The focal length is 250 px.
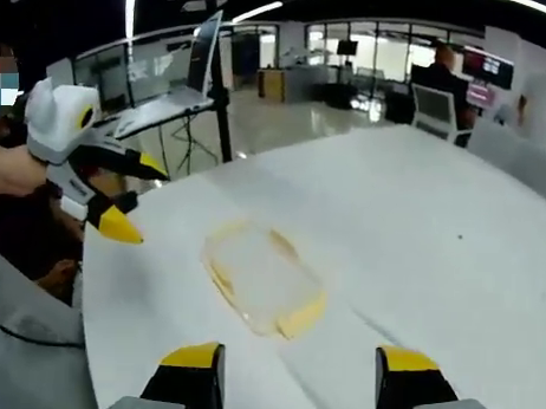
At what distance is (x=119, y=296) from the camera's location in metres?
0.29

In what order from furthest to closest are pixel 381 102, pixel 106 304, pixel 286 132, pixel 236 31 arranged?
pixel 236 31 → pixel 381 102 → pixel 286 132 → pixel 106 304

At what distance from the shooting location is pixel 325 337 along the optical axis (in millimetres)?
233

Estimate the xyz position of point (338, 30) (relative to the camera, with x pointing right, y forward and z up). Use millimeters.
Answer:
(1419, 4821, 4273)

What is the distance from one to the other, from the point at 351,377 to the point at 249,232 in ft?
0.83

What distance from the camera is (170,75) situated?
15.861ft

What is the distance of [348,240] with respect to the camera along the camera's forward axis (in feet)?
1.17

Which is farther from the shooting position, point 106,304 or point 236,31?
point 236,31

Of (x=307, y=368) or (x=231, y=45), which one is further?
(x=231, y=45)

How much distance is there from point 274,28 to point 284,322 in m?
6.35

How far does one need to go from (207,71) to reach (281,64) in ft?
17.30

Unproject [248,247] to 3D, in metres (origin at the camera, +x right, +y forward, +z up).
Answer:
(-0.035, 0.356, -0.062)

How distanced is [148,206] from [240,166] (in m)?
0.23

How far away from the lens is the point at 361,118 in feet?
12.91

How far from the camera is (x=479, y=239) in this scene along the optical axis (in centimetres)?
33.9

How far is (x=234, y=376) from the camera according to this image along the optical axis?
0.661 feet

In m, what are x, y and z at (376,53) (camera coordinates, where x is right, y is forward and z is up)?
(2.244, 4.690, 3.590)

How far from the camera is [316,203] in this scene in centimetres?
44.2

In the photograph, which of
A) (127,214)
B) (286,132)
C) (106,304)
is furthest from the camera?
(286,132)

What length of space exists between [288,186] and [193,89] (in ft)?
1.50

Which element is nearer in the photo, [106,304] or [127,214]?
[106,304]

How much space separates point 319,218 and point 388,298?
0.589 feet

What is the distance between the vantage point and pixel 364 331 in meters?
0.23
